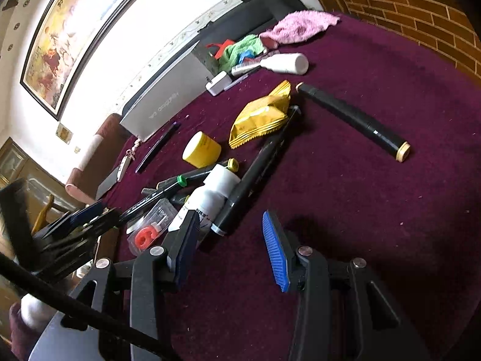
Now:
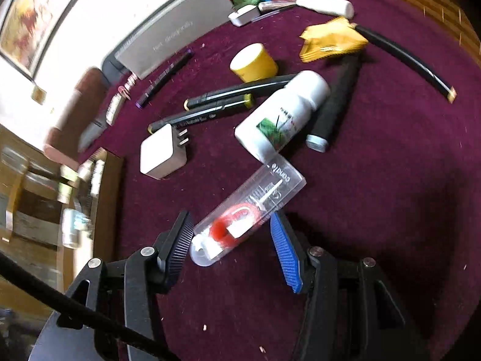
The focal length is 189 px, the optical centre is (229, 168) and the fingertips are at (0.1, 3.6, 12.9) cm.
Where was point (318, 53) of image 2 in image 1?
[243, 138]
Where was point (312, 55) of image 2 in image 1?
[239, 141]
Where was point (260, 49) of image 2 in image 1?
[200, 138]
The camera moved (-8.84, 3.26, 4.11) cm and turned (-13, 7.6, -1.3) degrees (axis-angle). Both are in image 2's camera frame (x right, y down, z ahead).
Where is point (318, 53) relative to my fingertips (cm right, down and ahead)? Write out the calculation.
In image 1: (243, 138)
Lens distortion: too large to triangulate
Estimated depth: about 13.6 cm
Right of the camera: about 8.2 cm
Down from the camera: about -10.6 cm
From the fingertips = (right, down, depth) - fingertips = (8.2, -10.6, 13.6) - (0.1, 3.6, 12.9) = (8.1, -14.2, 0.7) cm
If I closed now, would that point be between the fingertips? no
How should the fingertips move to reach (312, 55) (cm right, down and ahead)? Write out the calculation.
In image 1: (239, 141)
Lens distortion: too large to triangulate
Estimated depth: about 13.8 cm
Right of the camera: about 7.6 cm
Down from the camera: about -10.4 cm
From the fingertips = (right, down, depth) - fingertips = (7.6, -10.4, 13.8) - (0.1, 3.6, 12.9) = (7.5, -14.0, 0.9) cm
If I closed now, would that point be between the fingertips? no
